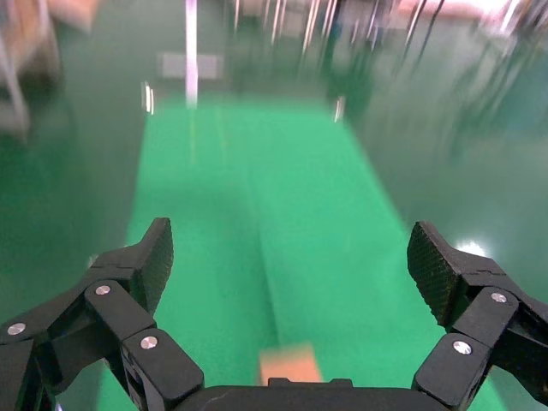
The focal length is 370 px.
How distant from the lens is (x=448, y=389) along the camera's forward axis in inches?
2.83

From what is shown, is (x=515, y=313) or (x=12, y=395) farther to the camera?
(x=515, y=313)

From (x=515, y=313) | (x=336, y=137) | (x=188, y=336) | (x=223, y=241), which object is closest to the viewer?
(x=515, y=313)

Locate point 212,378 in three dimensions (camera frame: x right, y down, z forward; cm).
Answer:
(-8.4, 23.6, 50.5)

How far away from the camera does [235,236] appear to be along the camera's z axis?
2.305ft

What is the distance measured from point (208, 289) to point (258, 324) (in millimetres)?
104

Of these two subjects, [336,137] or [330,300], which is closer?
[330,300]

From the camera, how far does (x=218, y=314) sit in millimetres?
584

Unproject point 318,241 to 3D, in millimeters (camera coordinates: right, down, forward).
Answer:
(83, 68, 711)

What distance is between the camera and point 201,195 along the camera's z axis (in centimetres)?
76.8

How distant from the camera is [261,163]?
0.849 m

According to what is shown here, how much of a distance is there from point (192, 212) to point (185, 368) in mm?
675

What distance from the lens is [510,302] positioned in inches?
3.87

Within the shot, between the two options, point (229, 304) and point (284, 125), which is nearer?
point (229, 304)

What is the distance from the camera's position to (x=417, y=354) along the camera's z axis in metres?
0.551

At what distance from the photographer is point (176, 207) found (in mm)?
742

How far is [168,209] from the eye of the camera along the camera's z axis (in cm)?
73.7

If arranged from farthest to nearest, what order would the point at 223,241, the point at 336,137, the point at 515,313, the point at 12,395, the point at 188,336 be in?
the point at 336,137
the point at 223,241
the point at 188,336
the point at 515,313
the point at 12,395

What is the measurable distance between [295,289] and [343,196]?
0.849 feet

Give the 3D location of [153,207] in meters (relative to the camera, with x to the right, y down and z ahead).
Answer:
(-0.239, 0.004, 0.737)

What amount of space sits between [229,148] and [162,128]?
0.595 ft

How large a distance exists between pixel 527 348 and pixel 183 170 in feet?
2.550

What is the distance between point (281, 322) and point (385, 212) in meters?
0.336
